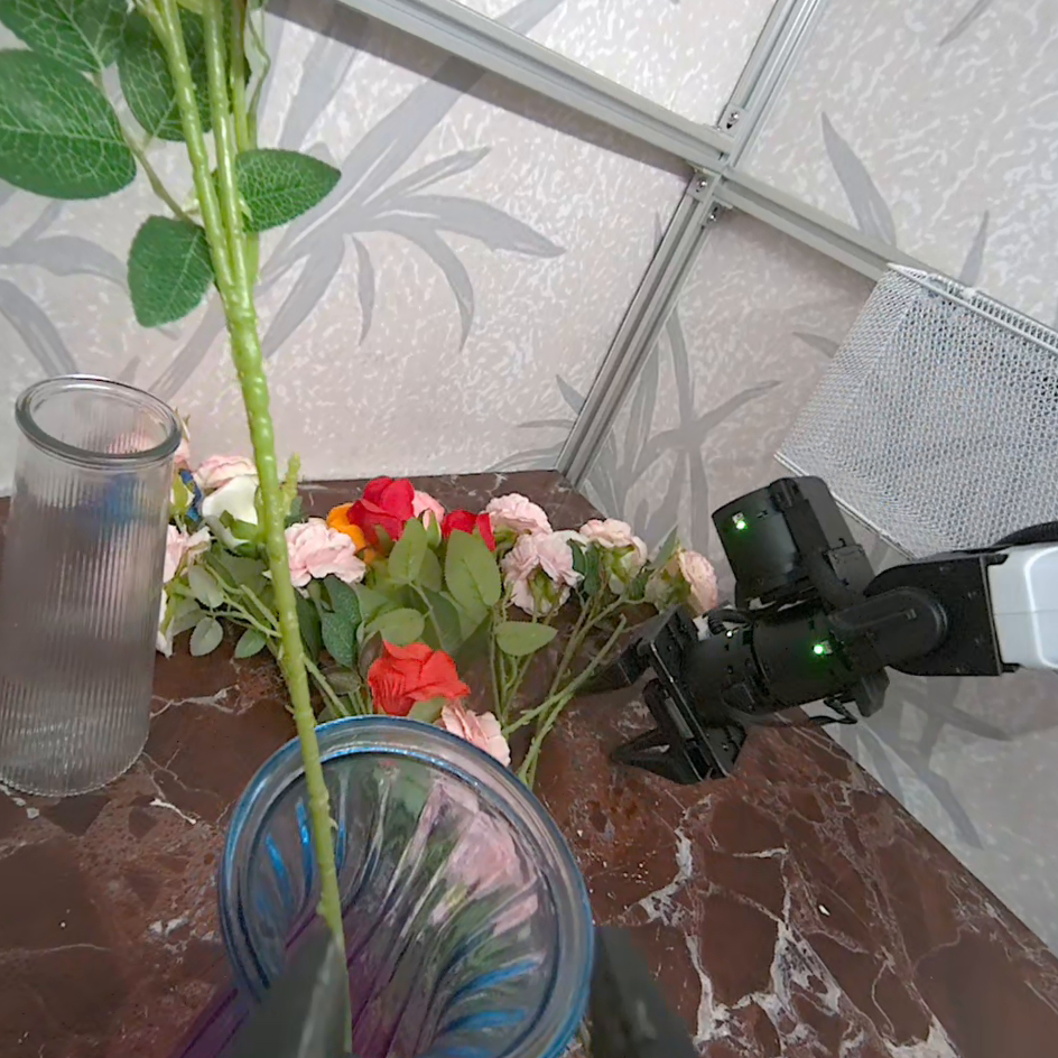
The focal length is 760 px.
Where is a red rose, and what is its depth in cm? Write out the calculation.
Position in the image: (413, 674)
Edges: (370, 685), (453, 661)
Size in the image = sqrt((453 - 370)^2 + (685 - 661)^2) = 86 px
Actual size ≈ 5.6 cm
Distance = focal length * actual size / size in the image = 760 * 5.6 / 86 = 49.5 cm
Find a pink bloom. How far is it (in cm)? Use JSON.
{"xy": [323, 553], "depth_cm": 54.1}
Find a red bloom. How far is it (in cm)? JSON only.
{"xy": [390, 497], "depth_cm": 60.1}
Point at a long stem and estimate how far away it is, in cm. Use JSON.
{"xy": [233, 281], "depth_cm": 18.1}
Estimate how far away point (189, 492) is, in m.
0.58
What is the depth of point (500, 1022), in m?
0.20
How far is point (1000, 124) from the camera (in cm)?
65.6
